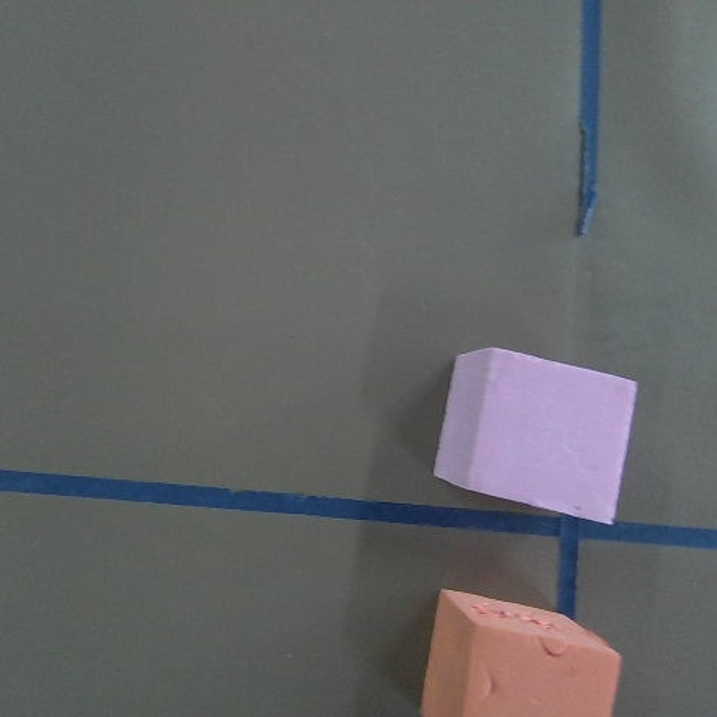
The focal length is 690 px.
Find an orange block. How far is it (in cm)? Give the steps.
Pixel: (504, 657)
Edges: (431, 652), (617, 683)
Span in pixels = sqrt((617 - 431)^2 + (683 - 652)^2) = 189 px
Real span ≈ 7.8 cm
Distance from the camera = focal length * real span / span in pixels = 690 * 7.8 / 189 = 28.5 cm
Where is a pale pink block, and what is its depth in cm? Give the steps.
Pixel: (534, 433)
Edges: (446, 411), (625, 453)
Span in pixels = sqrt((625 - 446)^2 + (453 - 411)^2) = 184 px
Real span ≈ 7.3 cm
Distance from the camera = focal length * real span / span in pixels = 690 * 7.3 / 184 = 27.4 cm
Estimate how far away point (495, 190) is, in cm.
34.2
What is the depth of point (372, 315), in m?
0.335
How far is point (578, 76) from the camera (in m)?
0.347
